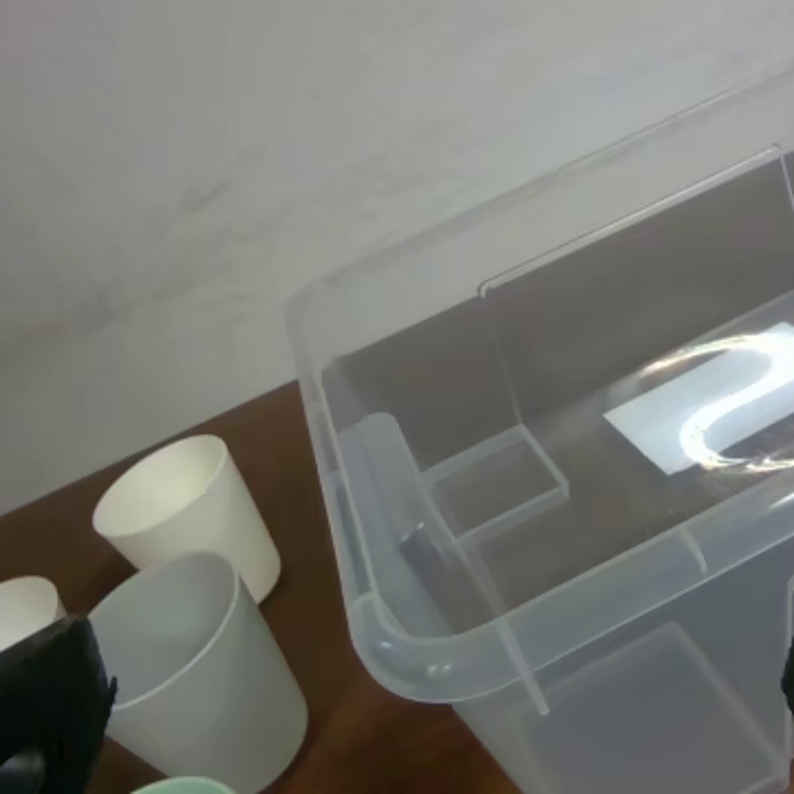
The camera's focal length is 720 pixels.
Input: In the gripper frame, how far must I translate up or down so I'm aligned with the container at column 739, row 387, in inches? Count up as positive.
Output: -3.7
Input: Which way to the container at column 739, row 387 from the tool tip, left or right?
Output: right
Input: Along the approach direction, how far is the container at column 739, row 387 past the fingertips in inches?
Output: 11.2
